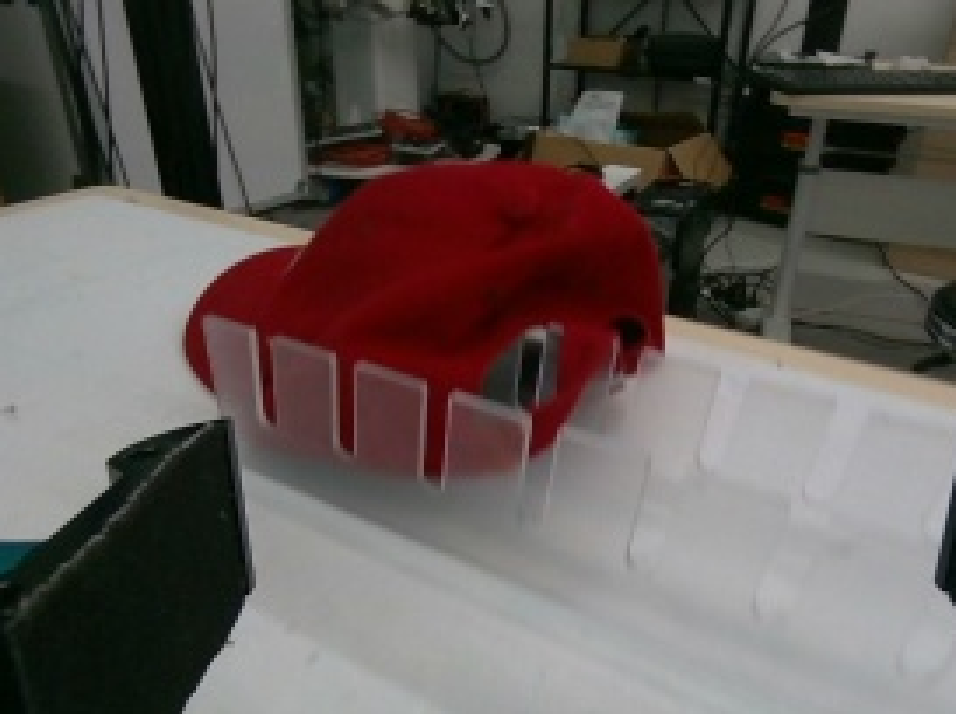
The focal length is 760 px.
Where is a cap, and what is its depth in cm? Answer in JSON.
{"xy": [449, 288], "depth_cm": 27.0}
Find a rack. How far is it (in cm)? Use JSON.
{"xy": [611, 467], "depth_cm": 21.8}
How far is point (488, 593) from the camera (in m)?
0.26
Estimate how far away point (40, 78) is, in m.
1.92
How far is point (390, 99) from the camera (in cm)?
315.7
